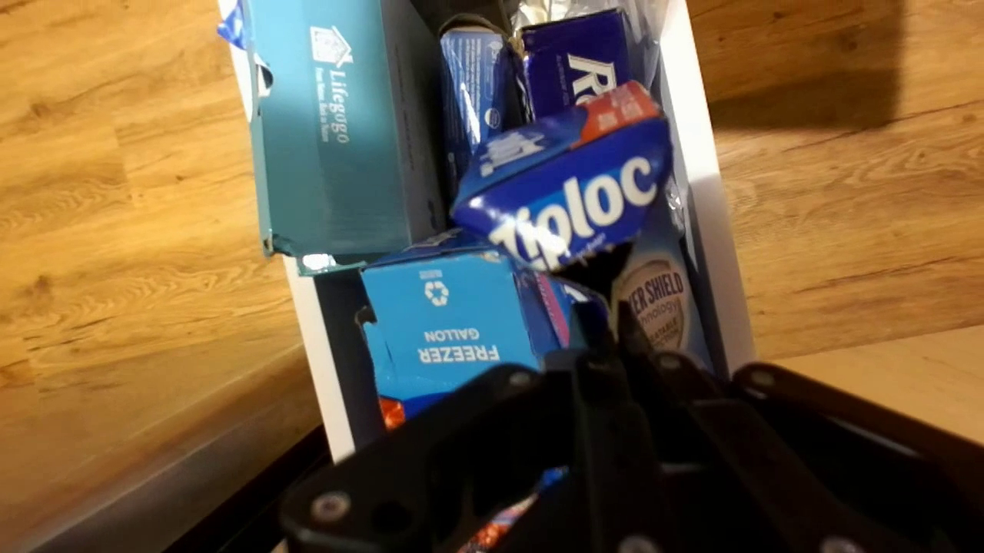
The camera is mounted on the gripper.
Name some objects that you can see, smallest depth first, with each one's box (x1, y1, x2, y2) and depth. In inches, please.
white drawer: [231, 0, 756, 461]; 12.1 in
light blue freezer bag box: [243, 0, 446, 274]; 12.3 in
blue plastic package: [217, 2, 246, 50]; 12.9 in

